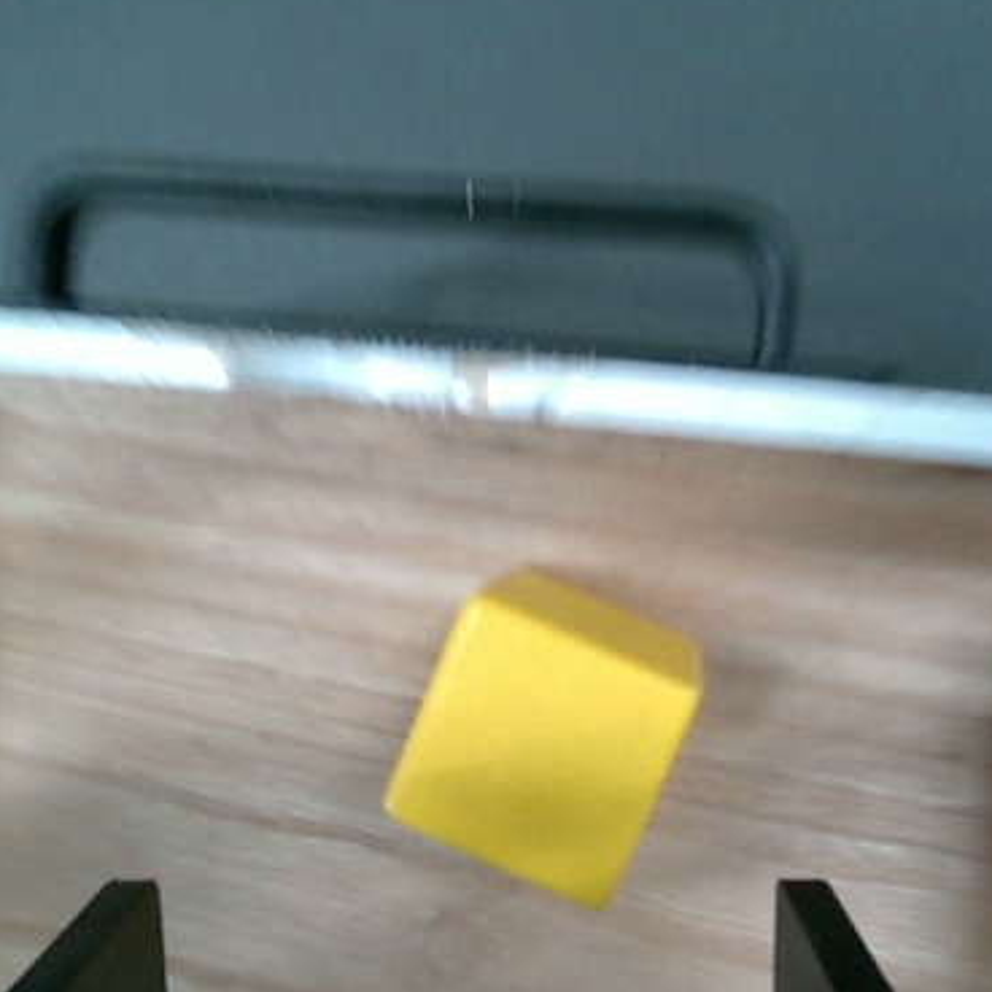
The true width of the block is 0.05 m.
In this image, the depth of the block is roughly 0.20 m.
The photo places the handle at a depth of 0.22 m.
